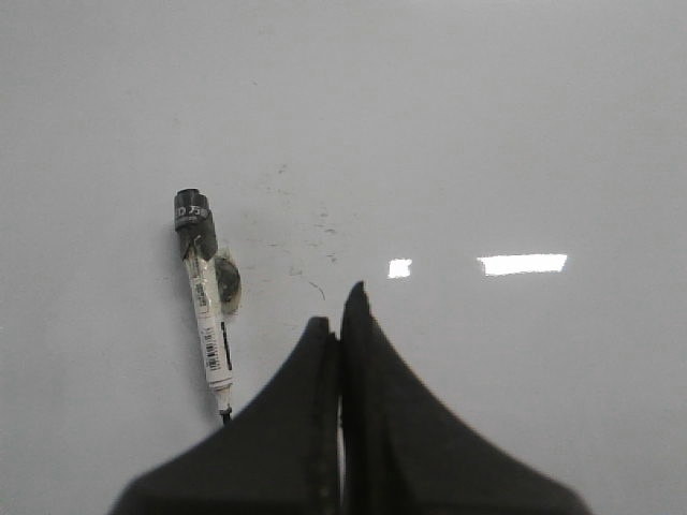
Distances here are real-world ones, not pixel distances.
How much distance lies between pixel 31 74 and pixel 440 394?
1.094ft

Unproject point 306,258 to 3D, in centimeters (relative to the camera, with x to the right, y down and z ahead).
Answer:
(-2.4, 1.5, 33.3)

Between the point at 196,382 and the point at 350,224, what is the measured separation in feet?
0.446

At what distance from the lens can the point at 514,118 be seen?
34.2 cm

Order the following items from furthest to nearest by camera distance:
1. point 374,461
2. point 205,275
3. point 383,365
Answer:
point 205,275 > point 383,365 > point 374,461

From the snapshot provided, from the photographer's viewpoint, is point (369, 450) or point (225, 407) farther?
point (225, 407)

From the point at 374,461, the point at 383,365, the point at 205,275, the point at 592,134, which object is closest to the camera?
the point at 374,461

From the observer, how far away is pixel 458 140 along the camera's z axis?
1.120 ft

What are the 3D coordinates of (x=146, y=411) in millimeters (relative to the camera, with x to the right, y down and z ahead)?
(-120, 108, 322)

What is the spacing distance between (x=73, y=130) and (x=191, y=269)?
0.421 ft

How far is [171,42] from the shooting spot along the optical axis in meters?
0.351

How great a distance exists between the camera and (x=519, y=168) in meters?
0.338

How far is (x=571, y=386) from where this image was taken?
318 mm

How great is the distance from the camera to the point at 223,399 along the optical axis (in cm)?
30.5

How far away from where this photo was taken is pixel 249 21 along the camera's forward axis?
0.353m

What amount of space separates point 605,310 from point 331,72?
0.751ft

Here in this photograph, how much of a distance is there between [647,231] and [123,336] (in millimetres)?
330

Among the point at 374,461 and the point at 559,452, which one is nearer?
the point at 374,461

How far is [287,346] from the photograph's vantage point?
32.7 cm

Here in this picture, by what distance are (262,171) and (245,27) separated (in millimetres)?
98

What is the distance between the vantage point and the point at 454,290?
0.330 metres

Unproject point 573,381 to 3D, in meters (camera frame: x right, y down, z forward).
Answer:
(0.138, 0.089, 0.319)
